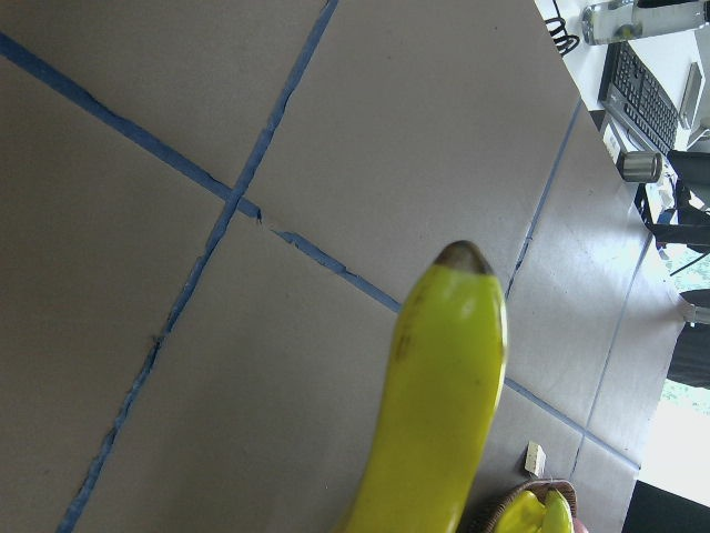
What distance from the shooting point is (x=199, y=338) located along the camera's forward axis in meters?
0.36

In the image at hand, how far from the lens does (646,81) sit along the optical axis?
1103 millimetres

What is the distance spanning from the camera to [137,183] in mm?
318

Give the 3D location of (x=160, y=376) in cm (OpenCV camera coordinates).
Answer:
(-13.1, 7.2, 34.6)

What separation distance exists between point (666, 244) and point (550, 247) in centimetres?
57.4

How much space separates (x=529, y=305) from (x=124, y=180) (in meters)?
0.54

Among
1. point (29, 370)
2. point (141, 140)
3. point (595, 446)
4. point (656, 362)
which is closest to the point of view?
point (29, 370)

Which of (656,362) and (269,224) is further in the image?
(656,362)

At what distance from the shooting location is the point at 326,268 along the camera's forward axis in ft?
1.43

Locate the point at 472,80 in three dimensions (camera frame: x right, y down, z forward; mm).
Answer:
(121, -197, 538)

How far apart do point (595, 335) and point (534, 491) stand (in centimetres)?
30.7

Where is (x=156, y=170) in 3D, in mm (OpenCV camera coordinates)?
(-125, -62, 326)

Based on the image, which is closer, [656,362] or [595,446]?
[595,446]

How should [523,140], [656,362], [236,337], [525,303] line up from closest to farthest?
1. [236,337]
2. [523,140]
3. [525,303]
4. [656,362]

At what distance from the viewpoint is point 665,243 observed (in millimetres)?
1093

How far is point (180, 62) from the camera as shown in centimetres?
32.7

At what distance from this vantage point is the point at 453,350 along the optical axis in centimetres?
14.1

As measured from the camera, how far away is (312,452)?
452 mm

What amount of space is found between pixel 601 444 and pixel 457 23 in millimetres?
812

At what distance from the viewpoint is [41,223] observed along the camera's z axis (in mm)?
285

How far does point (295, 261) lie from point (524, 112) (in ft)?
1.22

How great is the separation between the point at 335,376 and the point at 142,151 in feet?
0.81

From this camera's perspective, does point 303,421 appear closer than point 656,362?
Yes
